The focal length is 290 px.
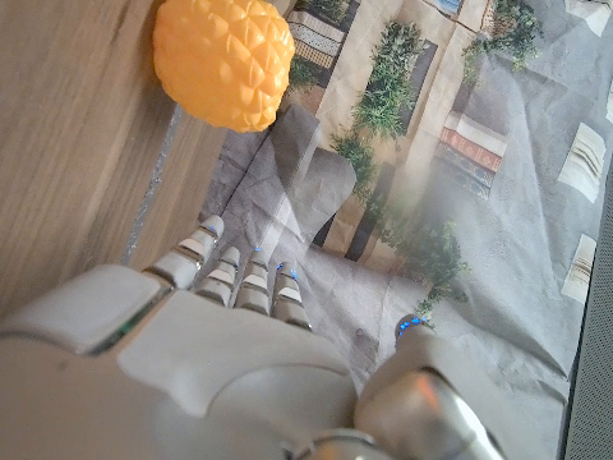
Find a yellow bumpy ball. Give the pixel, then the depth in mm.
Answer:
[224, 58], 173 mm

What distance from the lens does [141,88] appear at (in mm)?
188

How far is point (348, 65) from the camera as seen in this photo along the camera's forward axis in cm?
58.7

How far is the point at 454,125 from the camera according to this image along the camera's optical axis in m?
0.628

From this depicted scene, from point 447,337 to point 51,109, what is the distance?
2.215 feet

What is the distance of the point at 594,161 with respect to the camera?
68.1 centimetres

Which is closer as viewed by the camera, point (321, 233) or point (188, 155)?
point (188, 155)

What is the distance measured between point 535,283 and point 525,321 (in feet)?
0.257

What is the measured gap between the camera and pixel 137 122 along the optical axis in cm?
19.5

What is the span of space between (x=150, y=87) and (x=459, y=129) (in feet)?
1.998

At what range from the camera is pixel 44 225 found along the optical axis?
0.132m

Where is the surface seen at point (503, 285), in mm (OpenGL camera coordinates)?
(388, -104, -613)

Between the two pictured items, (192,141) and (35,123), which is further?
(192,141)

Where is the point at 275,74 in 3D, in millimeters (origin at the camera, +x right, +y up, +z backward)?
(-22, 93, -188)

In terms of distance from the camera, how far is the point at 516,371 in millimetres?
617

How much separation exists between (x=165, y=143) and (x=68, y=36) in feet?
0.463

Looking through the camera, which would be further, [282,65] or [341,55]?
[341,55]

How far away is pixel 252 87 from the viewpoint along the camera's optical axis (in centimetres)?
18.5
